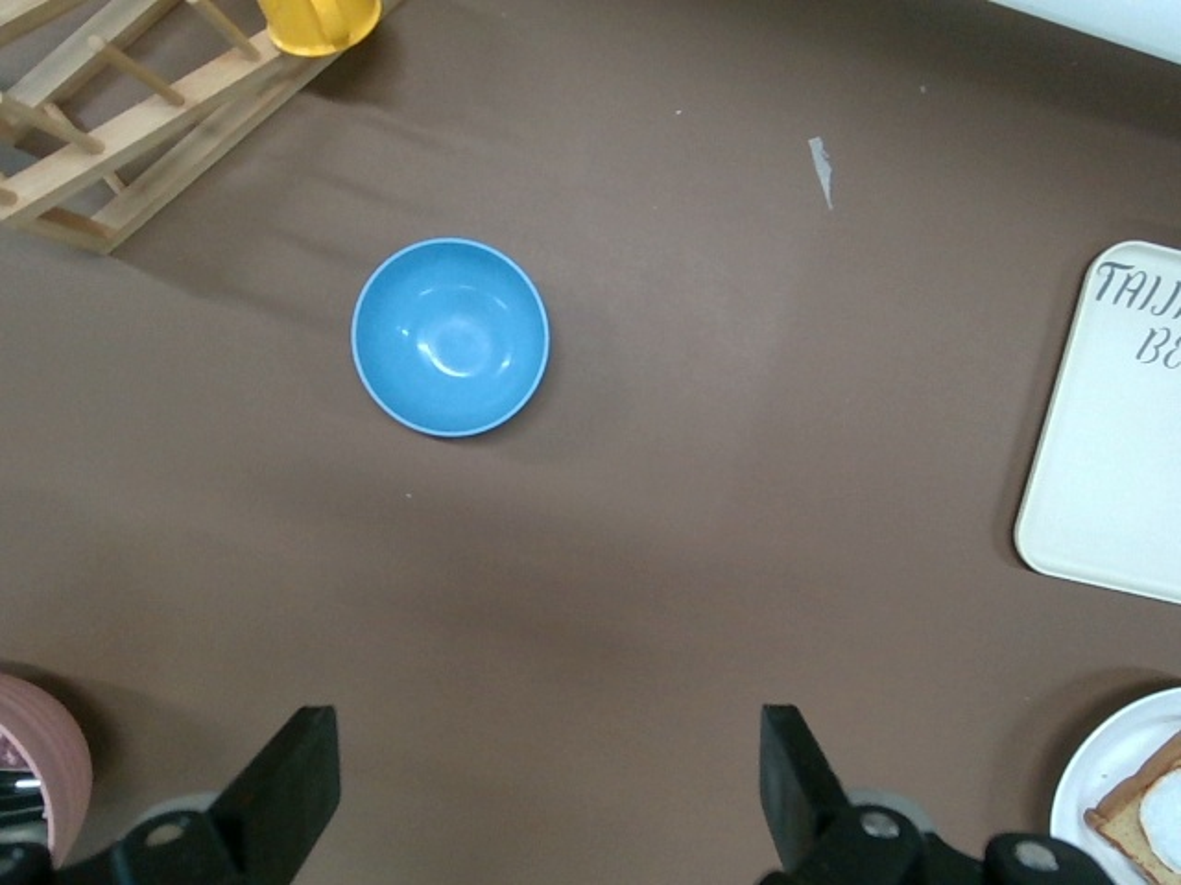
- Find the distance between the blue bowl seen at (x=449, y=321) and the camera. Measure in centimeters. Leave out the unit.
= 52.2
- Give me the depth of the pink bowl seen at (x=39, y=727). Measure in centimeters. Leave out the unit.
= 49.4
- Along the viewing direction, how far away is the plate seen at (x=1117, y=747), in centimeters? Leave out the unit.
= 56.9
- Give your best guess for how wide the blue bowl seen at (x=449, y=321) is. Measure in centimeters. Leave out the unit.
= 13.4
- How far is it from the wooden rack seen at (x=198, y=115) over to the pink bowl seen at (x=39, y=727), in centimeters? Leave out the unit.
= 43.3
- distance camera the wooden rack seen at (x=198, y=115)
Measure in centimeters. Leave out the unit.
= 46.5
